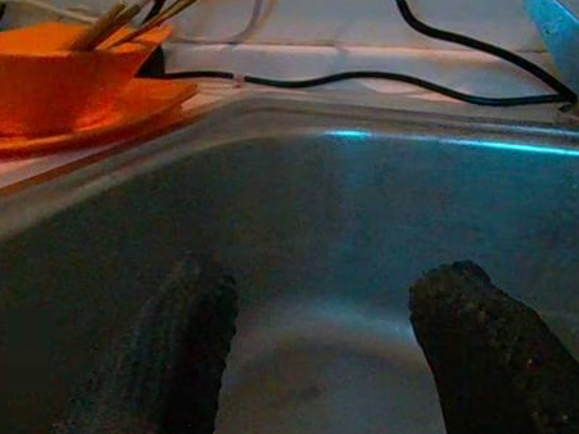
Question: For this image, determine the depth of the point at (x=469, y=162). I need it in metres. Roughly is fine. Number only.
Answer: 0.33

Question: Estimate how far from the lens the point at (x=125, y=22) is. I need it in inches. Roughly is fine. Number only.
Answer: 13

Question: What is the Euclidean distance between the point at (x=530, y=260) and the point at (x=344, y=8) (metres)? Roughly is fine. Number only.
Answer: 0.25

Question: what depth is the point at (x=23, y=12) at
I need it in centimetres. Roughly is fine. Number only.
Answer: 61

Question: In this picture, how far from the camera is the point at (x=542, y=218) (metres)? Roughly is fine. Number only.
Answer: 0.32

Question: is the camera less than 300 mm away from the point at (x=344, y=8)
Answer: No.

